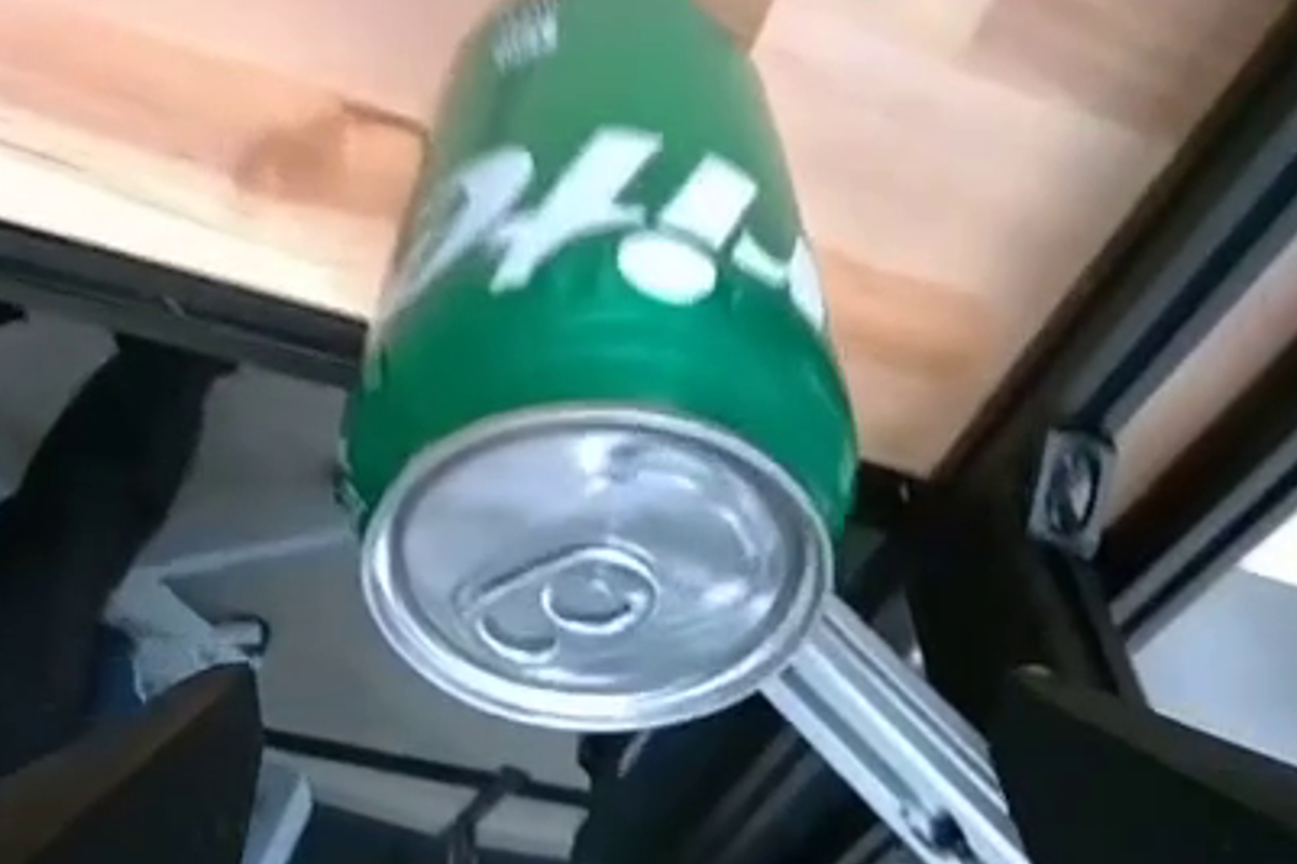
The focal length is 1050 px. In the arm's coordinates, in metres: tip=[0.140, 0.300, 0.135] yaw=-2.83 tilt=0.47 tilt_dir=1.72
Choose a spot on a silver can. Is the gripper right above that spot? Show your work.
Silver can: pixel (593, 545)
Spot straight below the gripper: (658, 564)
Offset right in the picture ≈ -0.007 m
Offset up in the picture ≈ 0.003 m
Picture right, in the arm's axes = (cos(yaw), sin(yaw)) = (cos(-2.83), sin(-2.83)) = (-0.952, -0.307)
Picture up, in the arm's axes = (-sin(yaw), cos(yaw)) = (0.307, -0.952)
Move = offset right * picture right + offset up * picture up = -0.007 * (-0.952, -0.307) + 0.003 * (0.307, -0.952) = (0.008, -0.001) m
Target = tip + move = (0.140, 0.300) + (0.008, -0.001) = (0.148, 0.299) m
Distance to move = sqrt(0.008^2 + (-0.001)^2) = 0.008 m
Lined up (within 0.02 m)? 0.008 < 0.02, so yes
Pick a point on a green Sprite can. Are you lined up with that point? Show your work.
Green Sprite can: pixel (603, 435)
Spot straight below the gripper: (658, 564)
Offset right in the picture ≈ -0.007 m
Offset up in the picture ≈ 0.017 m
Picture right, in the arm's axes = (cos(yaw), sin(yaw)) = (cos(-2.83), sin(-2.83)) = (-0.952, -0.307)
Picture up, in the arm's axes = (-sin(yaw), cos(yaw)) = (0.307, -0.952)
Move = offset right * picture right + offset up * picture up = -0.007 * (-0.952, -0.307) + 0.017 * (0.307, -0.952) = (0.012, -0.014) m
Target = tip + move = (0.140, 0.300) + (0.012, -0.014) = (0.152, 0.286) m
Distance to move = sqrt(0.012^2 + (-0.014)^2) = 0.018 m
Lined up (within 0.02 m)? 0.018 < 0.02, so yes
